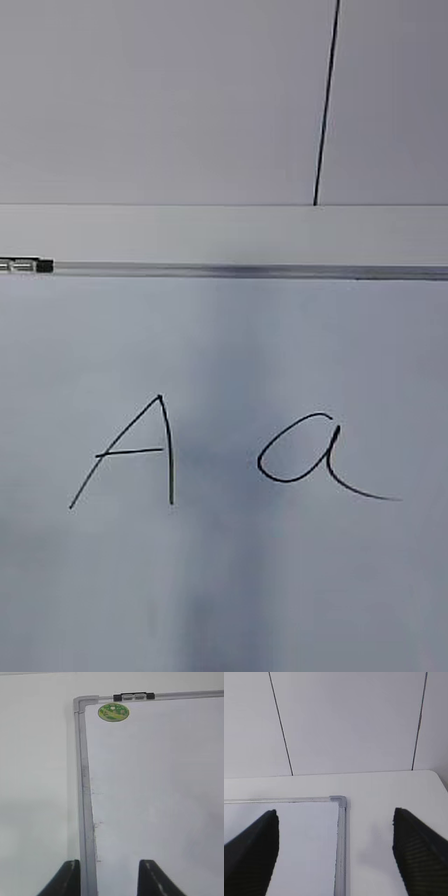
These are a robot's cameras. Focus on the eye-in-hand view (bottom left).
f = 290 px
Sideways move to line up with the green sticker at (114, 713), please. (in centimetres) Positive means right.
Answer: +1.3
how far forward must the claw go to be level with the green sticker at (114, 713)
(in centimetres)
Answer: 44.5
